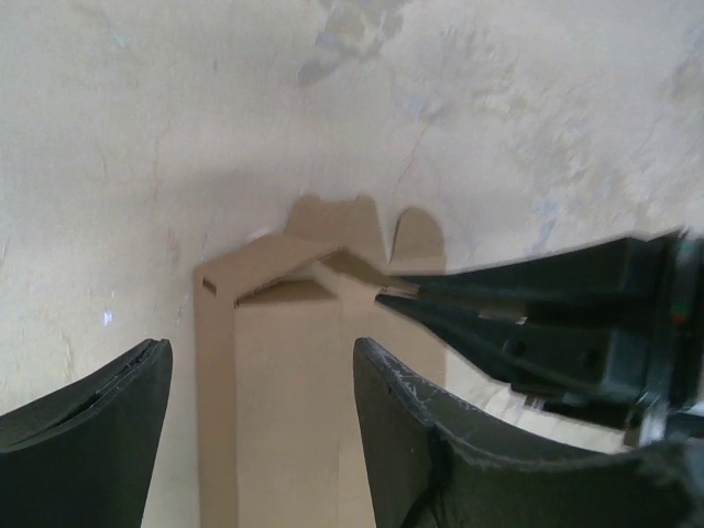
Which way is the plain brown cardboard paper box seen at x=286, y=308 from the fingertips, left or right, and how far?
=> Right: 0.3 inches.
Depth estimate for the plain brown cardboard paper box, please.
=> 7.9 inches.
